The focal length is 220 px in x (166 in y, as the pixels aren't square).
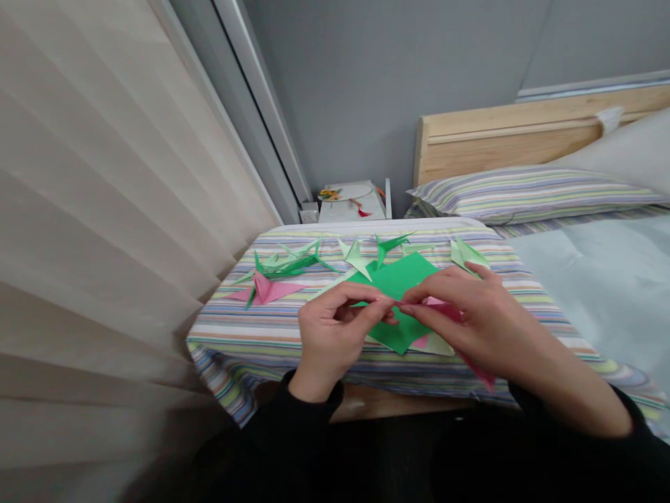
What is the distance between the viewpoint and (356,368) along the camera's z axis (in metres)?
0.288

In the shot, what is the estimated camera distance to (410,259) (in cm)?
36.1

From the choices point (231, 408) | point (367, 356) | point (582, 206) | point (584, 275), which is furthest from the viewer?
point (582, 206)

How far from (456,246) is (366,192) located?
0.662 metres

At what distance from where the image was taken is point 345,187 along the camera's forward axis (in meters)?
1.044

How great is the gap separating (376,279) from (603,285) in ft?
1.312

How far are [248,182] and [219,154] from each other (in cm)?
11.7

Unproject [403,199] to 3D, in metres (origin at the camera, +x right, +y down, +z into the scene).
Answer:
(0.396, -0.397, 1.243)

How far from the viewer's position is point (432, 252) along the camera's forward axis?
0.389 m

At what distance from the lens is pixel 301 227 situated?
0.535m

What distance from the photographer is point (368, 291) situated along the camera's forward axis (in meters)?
0.201

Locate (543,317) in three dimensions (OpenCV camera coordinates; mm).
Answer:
(246, 103, 241)

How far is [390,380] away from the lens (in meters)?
0.301

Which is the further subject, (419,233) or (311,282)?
(419,233)

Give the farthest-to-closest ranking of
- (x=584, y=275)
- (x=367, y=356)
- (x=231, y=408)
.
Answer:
(x=584, y=275)
(x=231, y=408)
(x=367, y=356)

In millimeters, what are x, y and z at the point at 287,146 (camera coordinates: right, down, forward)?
(-159, -477, 779)

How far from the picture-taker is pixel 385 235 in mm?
451

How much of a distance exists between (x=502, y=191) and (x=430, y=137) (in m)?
0.450

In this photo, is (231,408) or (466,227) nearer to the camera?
(231,408)

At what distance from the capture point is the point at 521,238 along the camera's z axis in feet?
1.862

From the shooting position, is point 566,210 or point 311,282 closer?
point 311,282

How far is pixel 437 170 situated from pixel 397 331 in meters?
1.022

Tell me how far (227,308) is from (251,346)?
8.6cm
